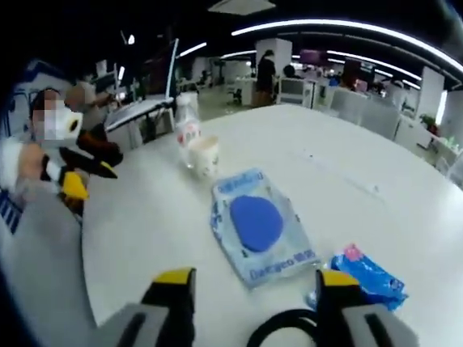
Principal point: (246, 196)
(1) How many inches is the wipes pack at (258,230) from the camera along each axis? The axes are x right, y down, z forward; give signed x, y, z.
Solution: (0.3, 2.0, 9.6)
(2) Express the location of the cup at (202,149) relative to the camera as a 3D vector in inches, with the axes being x right, y down, z forward.
Solution: (-3.8, -3.6, 12.1)
